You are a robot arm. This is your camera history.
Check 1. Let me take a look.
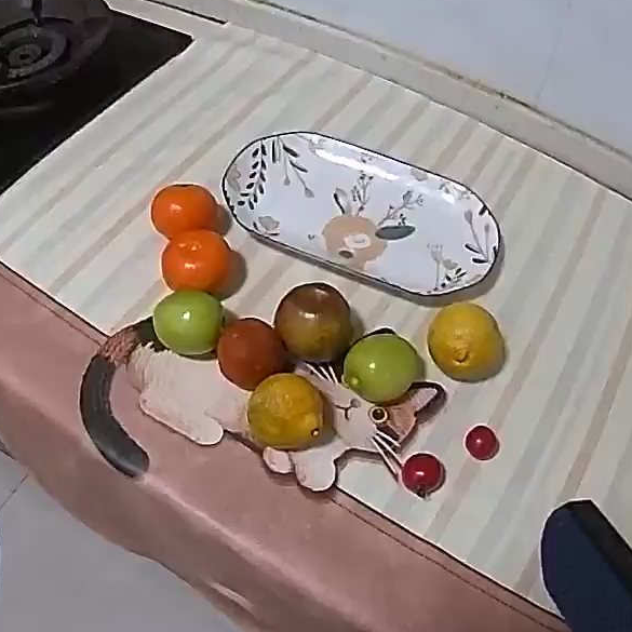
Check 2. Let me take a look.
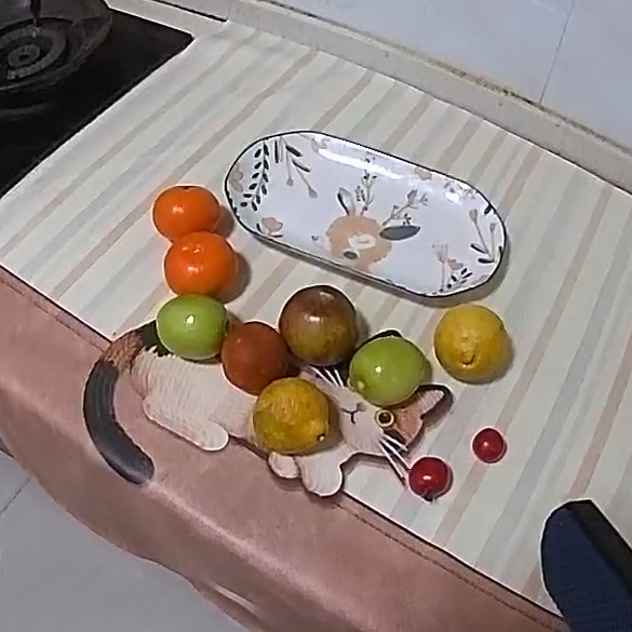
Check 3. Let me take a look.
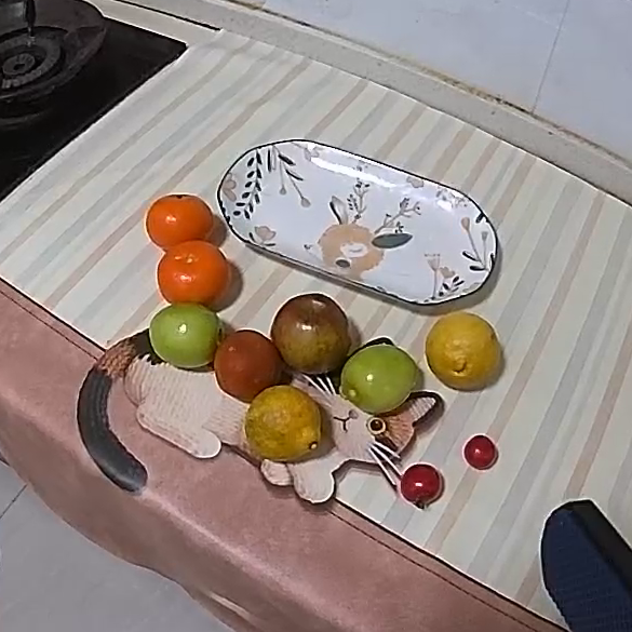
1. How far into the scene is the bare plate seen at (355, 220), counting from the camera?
65.3cm
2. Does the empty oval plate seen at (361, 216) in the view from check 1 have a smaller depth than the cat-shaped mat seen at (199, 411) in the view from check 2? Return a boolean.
false
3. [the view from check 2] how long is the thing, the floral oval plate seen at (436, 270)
28.3cm
